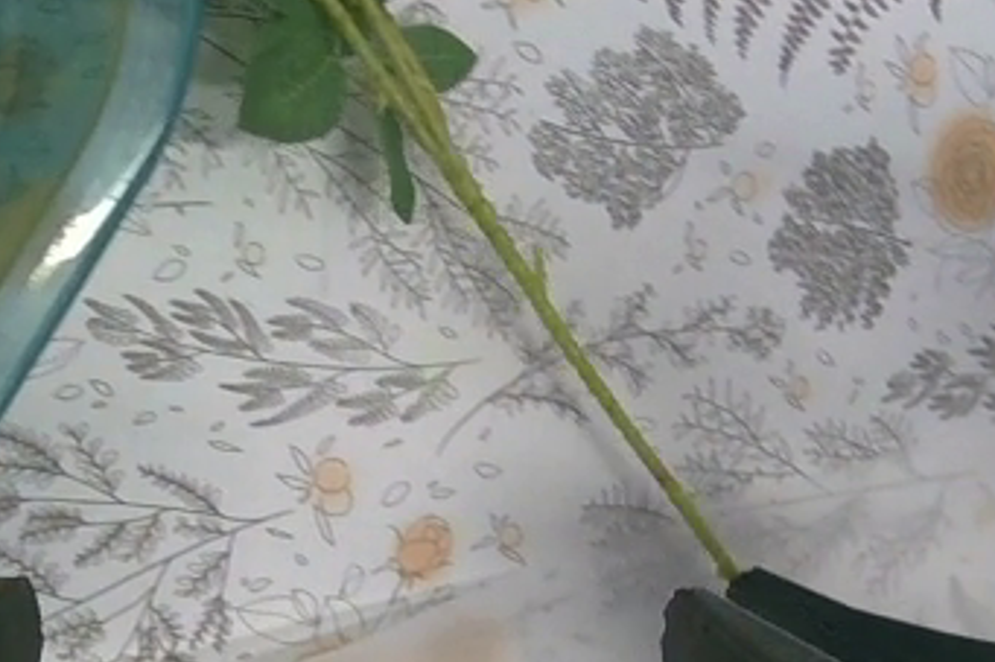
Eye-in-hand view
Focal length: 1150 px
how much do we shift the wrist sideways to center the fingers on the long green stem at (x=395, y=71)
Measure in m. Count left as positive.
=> -0.010
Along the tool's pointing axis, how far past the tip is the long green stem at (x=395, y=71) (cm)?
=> 19.6
